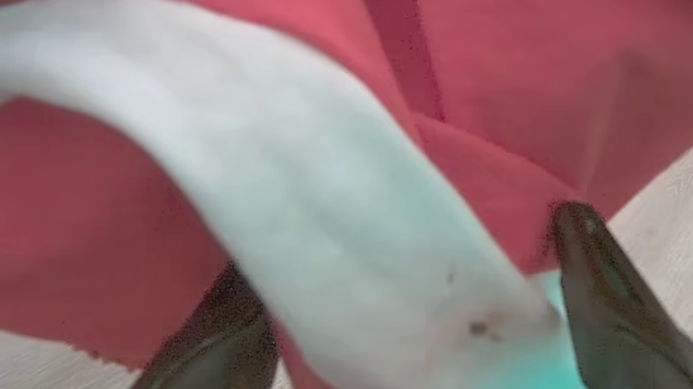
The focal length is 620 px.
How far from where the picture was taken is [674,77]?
105mm

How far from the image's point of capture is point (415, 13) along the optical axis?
0.355 feet

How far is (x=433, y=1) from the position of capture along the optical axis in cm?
10.5

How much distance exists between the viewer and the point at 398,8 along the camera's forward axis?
0.358 ft

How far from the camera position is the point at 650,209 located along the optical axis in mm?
1146
